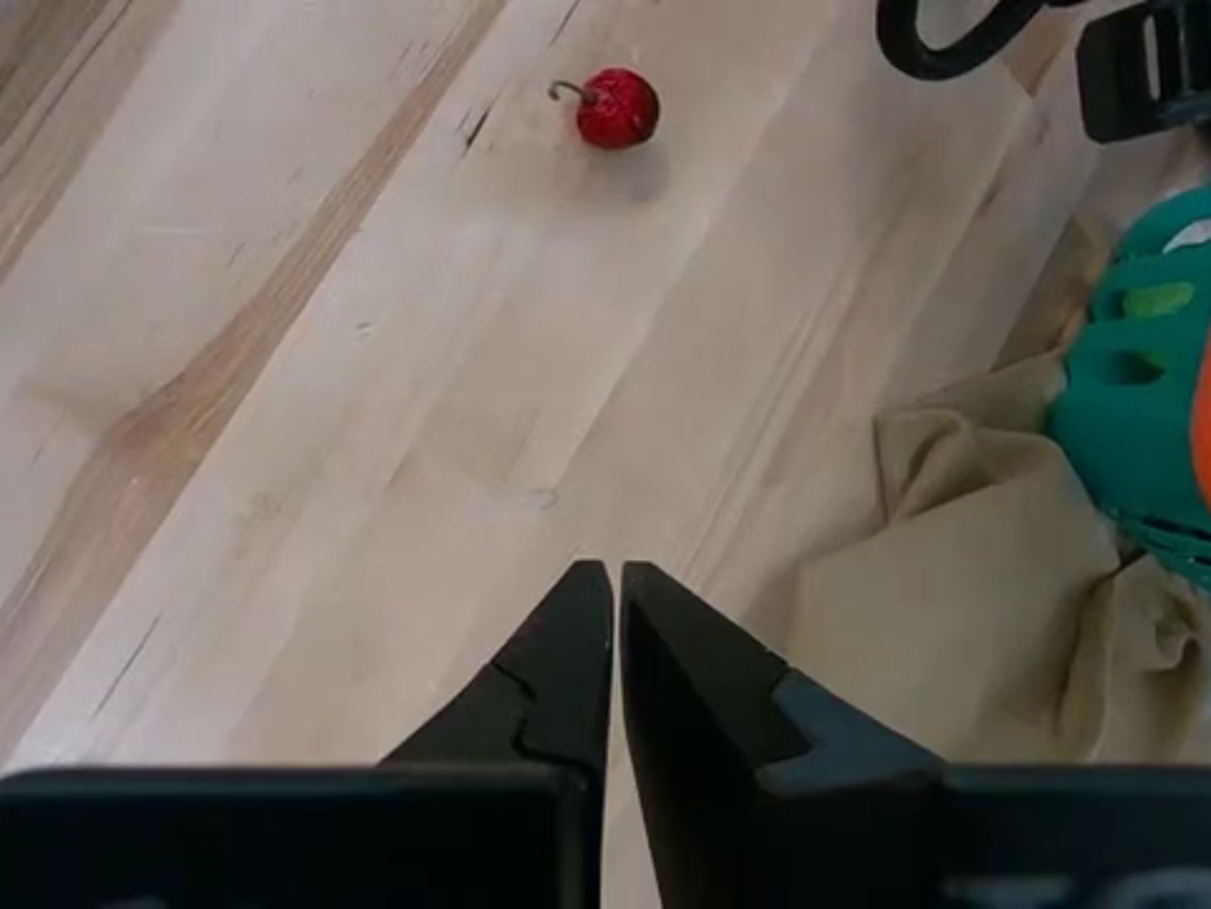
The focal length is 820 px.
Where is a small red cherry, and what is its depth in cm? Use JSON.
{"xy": [616, 114], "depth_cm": 22.6}
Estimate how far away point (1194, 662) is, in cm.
35.4
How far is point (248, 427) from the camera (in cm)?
20.8
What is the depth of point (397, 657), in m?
0.230
